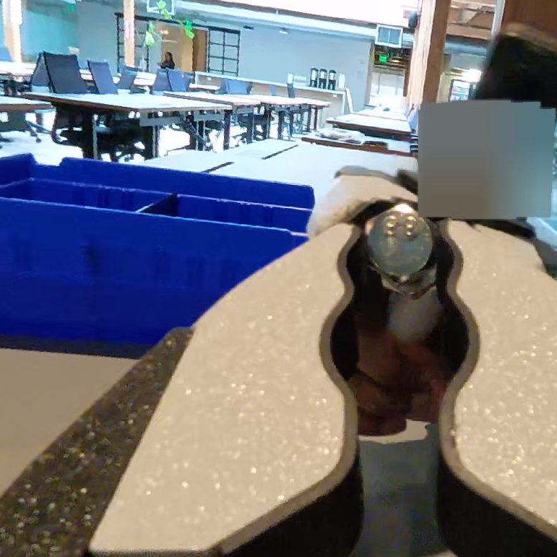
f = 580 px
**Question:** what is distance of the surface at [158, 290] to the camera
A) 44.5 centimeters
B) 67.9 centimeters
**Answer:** A)

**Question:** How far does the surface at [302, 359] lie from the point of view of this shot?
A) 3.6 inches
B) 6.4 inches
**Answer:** A)

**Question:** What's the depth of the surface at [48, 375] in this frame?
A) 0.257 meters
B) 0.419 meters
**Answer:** B)

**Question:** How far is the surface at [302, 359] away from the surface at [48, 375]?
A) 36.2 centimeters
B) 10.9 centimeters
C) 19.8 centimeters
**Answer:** A)

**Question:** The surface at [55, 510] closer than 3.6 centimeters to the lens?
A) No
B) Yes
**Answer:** A)

